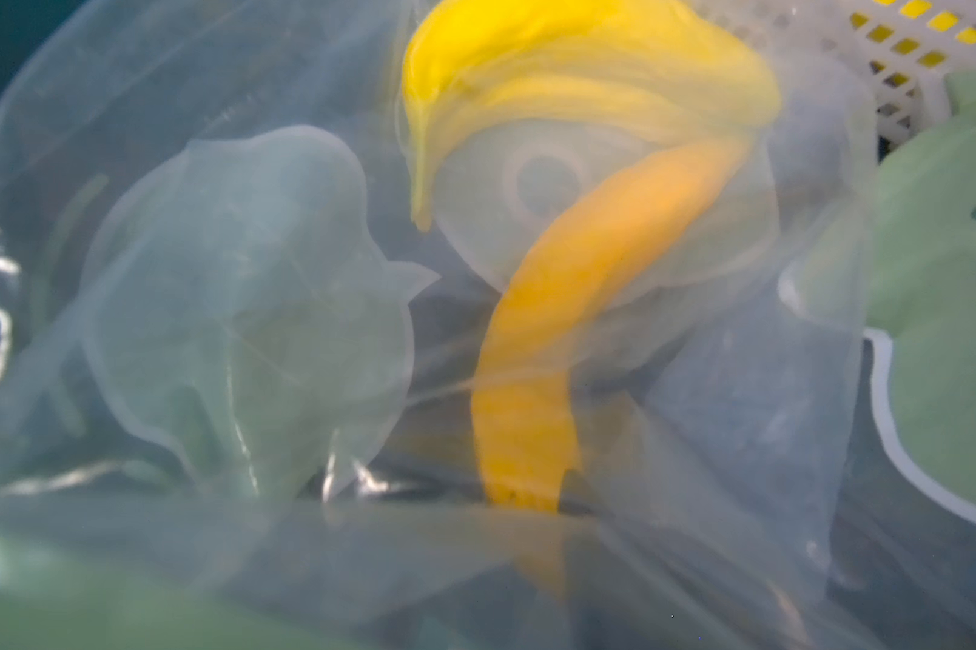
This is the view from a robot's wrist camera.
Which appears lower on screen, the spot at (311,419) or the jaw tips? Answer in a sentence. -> In the 2D image, the jaw tips appear lower than the spot at (311,419).
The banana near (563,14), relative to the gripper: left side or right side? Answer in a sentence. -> Measured against the claw, the banana near (563,14) lies right.
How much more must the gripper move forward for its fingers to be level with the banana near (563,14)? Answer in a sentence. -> Projected onto the approach axis, the distance from the fingertips to the banana near (563,14) comes to 5.1 in.
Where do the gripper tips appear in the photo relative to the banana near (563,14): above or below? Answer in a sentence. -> The gripper tips appear below the banana near (563,14) in the photo.
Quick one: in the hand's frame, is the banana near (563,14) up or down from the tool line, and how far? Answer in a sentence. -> In the gripper's frame, the vertical correction needed to align with the banana near (563,14) is 4.0 in up.
